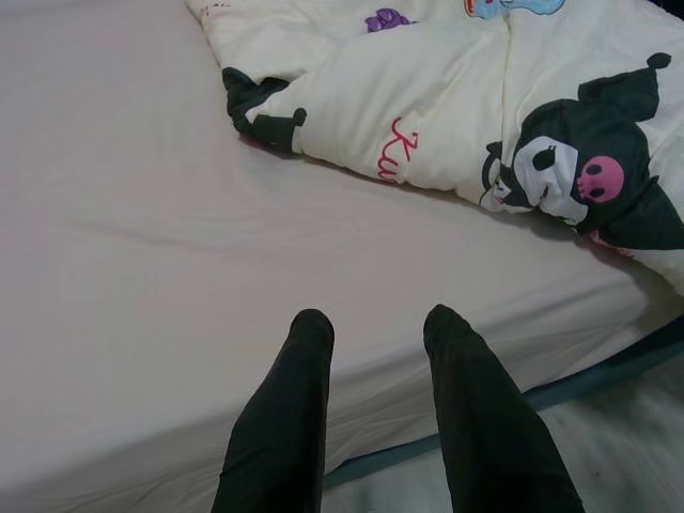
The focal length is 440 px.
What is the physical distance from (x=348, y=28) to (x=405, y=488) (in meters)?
0.699

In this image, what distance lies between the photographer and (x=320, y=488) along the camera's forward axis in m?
0.074

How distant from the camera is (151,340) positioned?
37.8 centimetres

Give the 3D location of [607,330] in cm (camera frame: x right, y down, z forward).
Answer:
(26.3, 7.6, 44.6)

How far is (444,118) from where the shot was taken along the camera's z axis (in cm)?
42.4

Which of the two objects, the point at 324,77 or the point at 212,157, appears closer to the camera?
the point at 324,77

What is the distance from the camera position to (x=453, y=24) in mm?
478

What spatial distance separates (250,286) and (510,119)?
284mm

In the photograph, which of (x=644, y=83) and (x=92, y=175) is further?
(x=92, y=175)

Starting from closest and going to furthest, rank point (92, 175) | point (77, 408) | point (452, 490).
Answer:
point (452, 490) < point (77, 408) < point (92, 175)

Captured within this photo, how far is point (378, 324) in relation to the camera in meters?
0.385

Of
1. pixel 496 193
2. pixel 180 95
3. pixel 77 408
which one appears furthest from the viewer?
pixel 180 95

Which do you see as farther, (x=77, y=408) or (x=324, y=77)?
(x=324, y=77)

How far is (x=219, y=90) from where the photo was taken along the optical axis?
0.585 metres

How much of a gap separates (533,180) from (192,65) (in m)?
0.504

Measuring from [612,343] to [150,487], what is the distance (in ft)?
1.603

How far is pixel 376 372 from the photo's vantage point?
37.5 centimetres

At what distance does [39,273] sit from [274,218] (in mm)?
234

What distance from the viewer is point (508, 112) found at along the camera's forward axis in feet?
1.318

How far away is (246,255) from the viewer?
42.7 centimetres

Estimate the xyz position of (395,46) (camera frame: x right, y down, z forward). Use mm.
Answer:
(47, -215, 446)

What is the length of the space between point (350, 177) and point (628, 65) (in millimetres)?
278

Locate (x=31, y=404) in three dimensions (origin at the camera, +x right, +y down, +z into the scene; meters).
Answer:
(-0.255, 0.118, 0.346)
